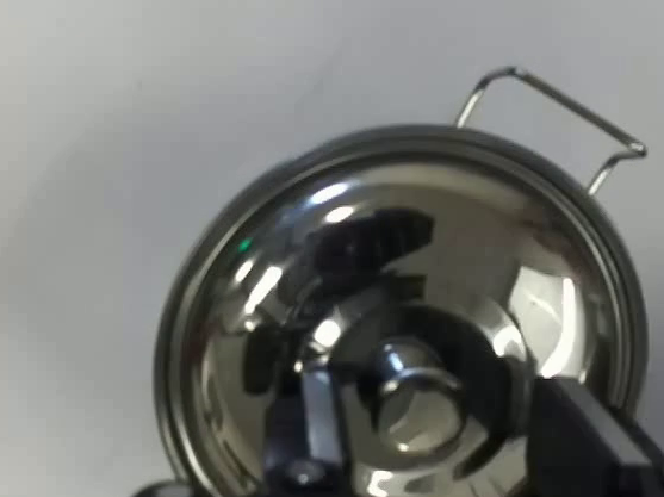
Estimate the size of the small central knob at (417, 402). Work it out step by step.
Physical size ≈ 2.4 cm
Opposite edges: (417, 342), (417, 454)
Size in the image = 454 - 342 = 112 px
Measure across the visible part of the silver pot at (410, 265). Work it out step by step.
Physical size ≈ 9.7 cm
Opposite edges: (208, 228), (642, 379)
Size in the image = sqrt((642 - 208)^2 + (379 - 228)^2) = 460 px
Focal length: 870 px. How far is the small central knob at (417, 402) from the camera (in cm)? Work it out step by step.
Depth = focal length * physical size / size in the image = 870 * 2.4 / 112 = 18.6 cm
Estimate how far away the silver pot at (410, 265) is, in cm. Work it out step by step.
Depth = focal length * physical size / size in the image = 870 * 9.7 / 460 = 18.3 cm
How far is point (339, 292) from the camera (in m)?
0.179
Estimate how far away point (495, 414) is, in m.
0.185
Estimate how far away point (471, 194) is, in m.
0.173
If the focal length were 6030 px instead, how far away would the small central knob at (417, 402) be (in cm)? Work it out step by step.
Depth = focal length * physical size / size in the image = 6030 * 2.4 / 112 = 129.2 cm
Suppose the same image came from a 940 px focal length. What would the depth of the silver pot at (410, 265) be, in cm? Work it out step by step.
Depth = focal length * physical size / size in the image = 940 * 9.7 / 460 = 19.8 cm
